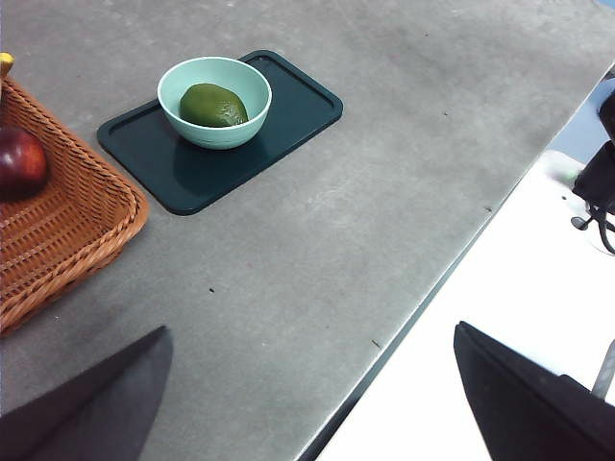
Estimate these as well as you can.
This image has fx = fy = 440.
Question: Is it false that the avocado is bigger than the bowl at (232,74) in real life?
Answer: Yes.

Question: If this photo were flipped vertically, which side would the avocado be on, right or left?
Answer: Left.

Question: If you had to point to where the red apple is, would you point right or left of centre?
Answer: Left.

